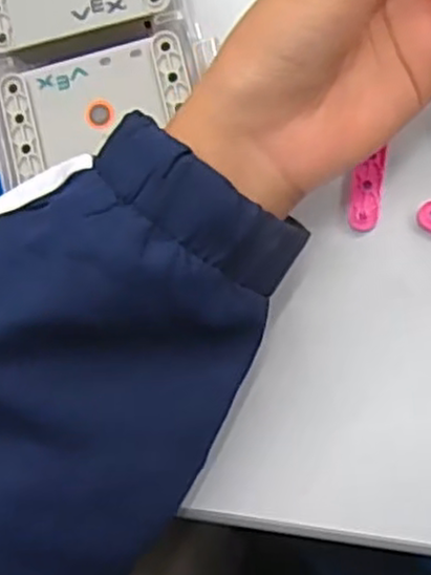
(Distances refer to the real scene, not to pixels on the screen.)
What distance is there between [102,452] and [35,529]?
0.036 metres

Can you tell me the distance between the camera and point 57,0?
0.980 ft

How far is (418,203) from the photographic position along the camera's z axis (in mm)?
314

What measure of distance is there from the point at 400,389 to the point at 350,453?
0.034m

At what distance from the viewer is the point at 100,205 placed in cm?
24.7

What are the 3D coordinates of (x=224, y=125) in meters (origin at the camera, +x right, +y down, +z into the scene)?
(0.003, -0.052, 0.241)

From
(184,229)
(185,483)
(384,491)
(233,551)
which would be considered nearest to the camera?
(184,229)

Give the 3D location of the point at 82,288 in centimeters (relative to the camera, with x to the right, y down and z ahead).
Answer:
(-4.3, 0.0, 24.0)

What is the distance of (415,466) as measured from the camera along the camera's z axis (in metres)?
0.307

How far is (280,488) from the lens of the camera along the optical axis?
0.310 metres

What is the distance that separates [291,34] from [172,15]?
8.5 cm

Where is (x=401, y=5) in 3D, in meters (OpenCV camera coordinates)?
(0.066, -0.099, 0.266)

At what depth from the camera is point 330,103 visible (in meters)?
0.252

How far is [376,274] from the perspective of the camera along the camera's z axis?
31.3 centimetres

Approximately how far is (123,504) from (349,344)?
11.5 cm

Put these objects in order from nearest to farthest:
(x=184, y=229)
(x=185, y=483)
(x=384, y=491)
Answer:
(x=184, y=229) < (x=185, y=483) < (x=384, y=491)

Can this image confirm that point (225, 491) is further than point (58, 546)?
Yes

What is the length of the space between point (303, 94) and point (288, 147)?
0.057 ft

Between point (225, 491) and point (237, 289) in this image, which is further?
point (225, 491)

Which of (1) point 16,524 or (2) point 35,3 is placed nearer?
(1) point 16,524

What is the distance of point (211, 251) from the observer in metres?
0.248

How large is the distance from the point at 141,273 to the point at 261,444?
0.366 ft

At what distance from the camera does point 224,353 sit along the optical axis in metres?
0.265
